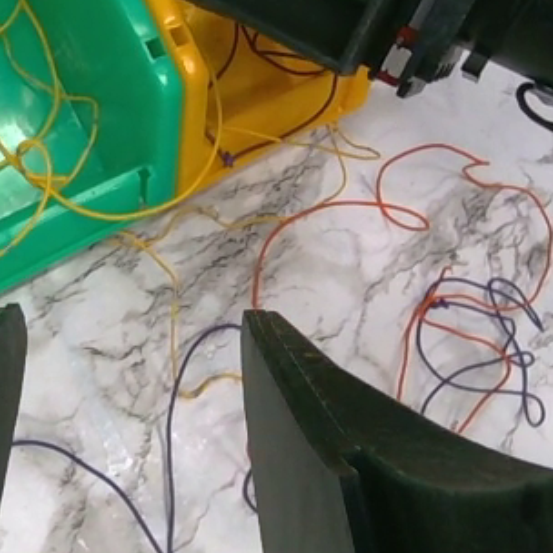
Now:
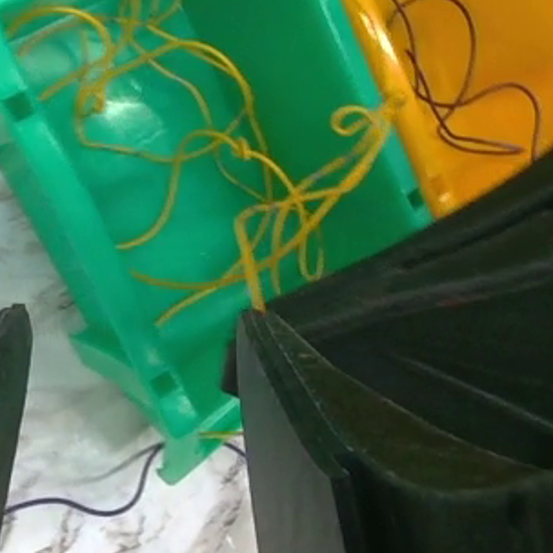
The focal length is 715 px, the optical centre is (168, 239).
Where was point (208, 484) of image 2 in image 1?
[42, 486]
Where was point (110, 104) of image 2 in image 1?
out of view
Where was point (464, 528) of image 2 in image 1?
on the gripper
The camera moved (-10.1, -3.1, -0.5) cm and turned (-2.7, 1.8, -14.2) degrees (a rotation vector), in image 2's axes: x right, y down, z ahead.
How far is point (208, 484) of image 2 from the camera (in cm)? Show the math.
Same point in image 1: (42, 486)
Lens distortion: small
Corrected for the turn = (42, 486) rotated by (2.7, -1.8, 14.2) degrees = (-32, 410)
Disparity in x = -32 - 208 = -240 px
Pixels from centre = -32 - 168 = -200 px
Depth = (focal length * move right - pixels from centre * move ahead) / disparity = (715 * (-10.1) - (-200) * (-0.5)) / (-240) = (-7221.5 - 100) / (-240) = -7321.5 / (-240) = 30.5 cm
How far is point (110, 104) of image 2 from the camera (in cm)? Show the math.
Same point in image 1: out of view, so can't triangulate
Depth ≈ 28.1 cm
